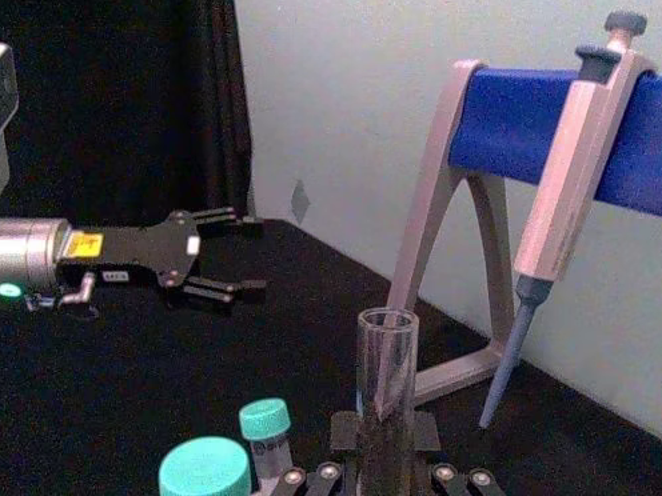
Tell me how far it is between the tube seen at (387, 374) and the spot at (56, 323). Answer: 55.4 centimetres
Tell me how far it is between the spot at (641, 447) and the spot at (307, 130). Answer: 60.4 centimetres
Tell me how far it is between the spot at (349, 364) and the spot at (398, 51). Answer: 34.9 centimetres
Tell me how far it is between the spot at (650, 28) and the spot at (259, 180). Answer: 74.6 centimetres
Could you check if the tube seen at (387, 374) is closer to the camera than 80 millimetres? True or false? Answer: false
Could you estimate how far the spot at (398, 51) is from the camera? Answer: 59.0 centimetres
